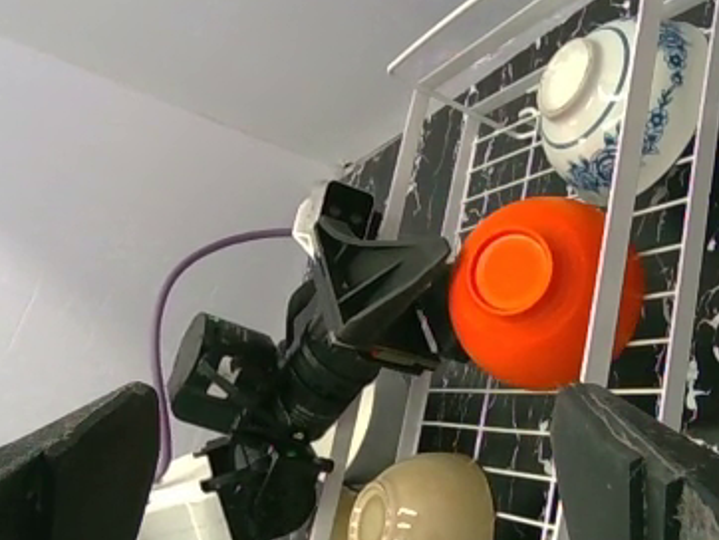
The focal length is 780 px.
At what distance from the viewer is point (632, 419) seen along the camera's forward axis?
115 millimetres

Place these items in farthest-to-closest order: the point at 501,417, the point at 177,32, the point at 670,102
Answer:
the point at 177,32 > the point at 501,417 > the point at 670,102

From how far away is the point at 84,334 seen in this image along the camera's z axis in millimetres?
977

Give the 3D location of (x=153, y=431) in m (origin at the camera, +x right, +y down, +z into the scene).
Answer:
(-0.038, 0.030, 0.146)

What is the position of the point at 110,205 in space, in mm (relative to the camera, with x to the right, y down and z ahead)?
(-315, -81, 1011)

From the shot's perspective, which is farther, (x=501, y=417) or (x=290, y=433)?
(x=501, y=417)

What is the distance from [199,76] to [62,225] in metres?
0.250

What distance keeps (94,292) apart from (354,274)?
0.606m

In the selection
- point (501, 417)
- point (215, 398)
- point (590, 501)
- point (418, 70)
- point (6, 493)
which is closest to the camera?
point (6, 493)

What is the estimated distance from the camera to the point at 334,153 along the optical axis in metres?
1.087

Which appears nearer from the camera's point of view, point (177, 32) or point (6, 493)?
point (6, 493)

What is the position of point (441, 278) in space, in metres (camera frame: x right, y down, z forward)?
(0.052, 0.006, 0.486)

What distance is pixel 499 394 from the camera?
0.582m

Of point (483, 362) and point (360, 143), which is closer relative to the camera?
point (483, 362)

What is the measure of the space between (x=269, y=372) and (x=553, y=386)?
0.626 ft

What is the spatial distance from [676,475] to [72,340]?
0.964 meters

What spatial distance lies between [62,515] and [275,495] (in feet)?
1.477

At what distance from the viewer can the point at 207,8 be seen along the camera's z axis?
837 millimetres

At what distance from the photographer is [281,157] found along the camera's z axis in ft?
3.653

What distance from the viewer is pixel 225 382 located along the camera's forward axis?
0.508m

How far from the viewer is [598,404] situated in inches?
4.92

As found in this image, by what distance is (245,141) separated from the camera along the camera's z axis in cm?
109.6

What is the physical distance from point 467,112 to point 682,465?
1.952 ft
